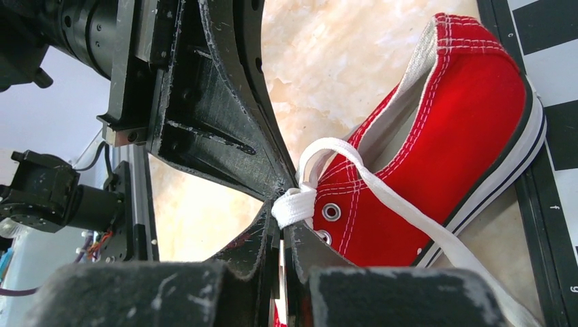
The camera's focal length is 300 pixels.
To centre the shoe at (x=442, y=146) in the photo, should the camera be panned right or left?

Right.

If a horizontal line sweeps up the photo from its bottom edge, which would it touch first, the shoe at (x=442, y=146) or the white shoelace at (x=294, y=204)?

The white shoelace.

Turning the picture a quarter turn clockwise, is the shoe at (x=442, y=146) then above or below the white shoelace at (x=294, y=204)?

Below.

